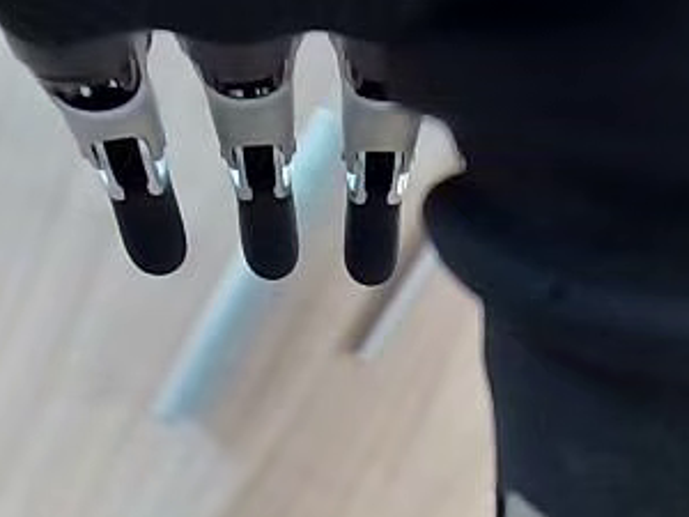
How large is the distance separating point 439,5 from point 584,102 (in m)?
0.014

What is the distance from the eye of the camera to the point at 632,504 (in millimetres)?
108

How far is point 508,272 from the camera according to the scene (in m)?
0.082

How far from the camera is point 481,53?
2.44 inches

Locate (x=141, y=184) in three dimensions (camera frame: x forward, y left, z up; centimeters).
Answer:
(18.4, 5.1, 1.8)

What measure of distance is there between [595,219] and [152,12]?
0.155ft

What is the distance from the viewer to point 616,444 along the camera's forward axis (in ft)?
0.339

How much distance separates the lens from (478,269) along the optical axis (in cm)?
8.1

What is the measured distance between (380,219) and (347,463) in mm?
303

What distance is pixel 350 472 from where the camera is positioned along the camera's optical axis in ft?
1.534

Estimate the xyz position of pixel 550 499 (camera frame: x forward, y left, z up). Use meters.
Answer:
(0.116, -0.036, -0.042)

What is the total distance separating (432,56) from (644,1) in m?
0.022

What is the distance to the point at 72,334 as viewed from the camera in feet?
1.297

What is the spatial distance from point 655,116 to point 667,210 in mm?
14

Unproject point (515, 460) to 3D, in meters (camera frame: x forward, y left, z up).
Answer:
(0.118, -0.030, -0.035)

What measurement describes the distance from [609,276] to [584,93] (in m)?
0.020

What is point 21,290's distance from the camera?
380 millimetres

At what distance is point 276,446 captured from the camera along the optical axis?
0.449 metres
